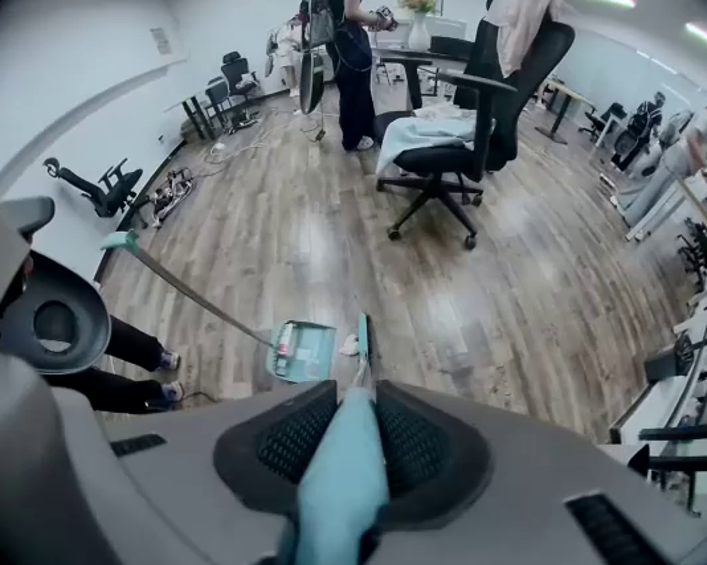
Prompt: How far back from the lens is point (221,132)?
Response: About 2.261 m

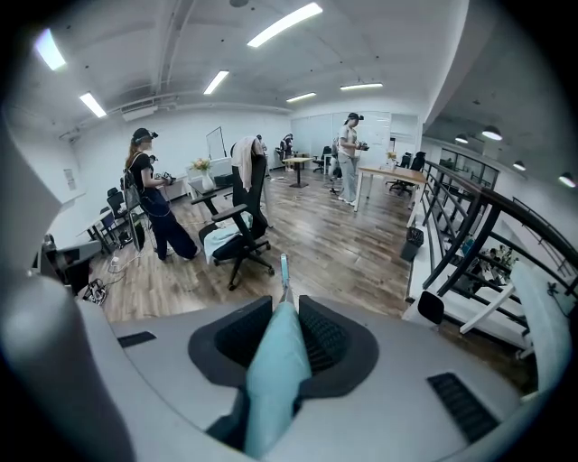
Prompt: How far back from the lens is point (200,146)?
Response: About 3.507 m

